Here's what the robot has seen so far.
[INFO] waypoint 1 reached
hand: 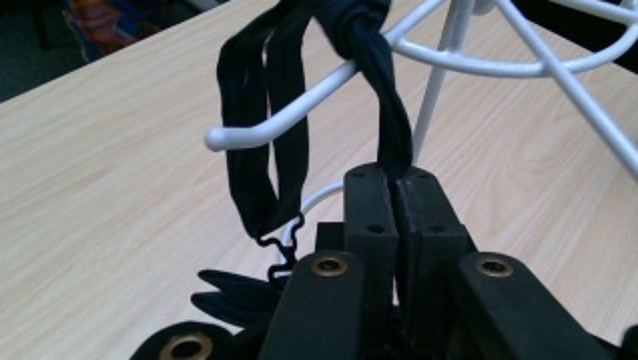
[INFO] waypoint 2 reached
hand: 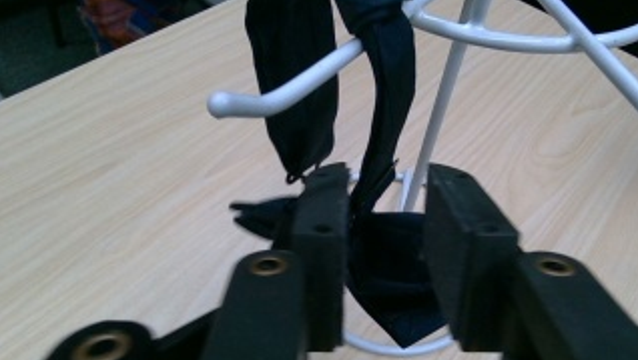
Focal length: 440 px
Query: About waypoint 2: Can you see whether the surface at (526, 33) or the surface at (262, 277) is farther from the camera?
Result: The surface at (526, 33), it's more distant.
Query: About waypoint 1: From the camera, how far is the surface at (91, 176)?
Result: It's 33.1 cm away.
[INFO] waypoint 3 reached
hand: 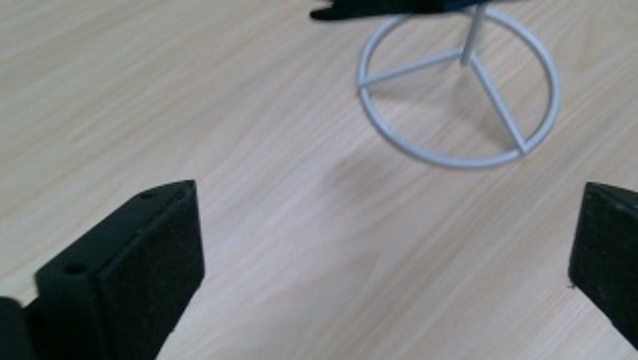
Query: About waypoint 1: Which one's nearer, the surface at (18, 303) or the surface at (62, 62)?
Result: That would be the surface at (18, 303).
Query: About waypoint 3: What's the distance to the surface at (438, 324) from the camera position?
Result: The camera is 23.1 cm from the surface at (438, 324).
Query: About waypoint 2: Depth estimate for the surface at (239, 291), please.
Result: Depth: 6.8 cm.
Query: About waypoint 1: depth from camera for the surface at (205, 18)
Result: Close to 46.6 cm.
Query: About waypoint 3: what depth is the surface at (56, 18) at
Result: The depth is 34.7 cm.
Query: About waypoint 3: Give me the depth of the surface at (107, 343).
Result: Its depth is about 6.8 cm.
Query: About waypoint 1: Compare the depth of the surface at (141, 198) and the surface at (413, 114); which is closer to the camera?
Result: The surface at (141, 198) is in front.
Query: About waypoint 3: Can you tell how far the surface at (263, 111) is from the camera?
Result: 29.9 cm, roughly.
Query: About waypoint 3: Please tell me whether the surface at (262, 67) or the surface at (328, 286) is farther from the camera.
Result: The surface at (262, 67) is more distant.
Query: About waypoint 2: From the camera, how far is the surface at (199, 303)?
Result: Approximately 26.7 cm.
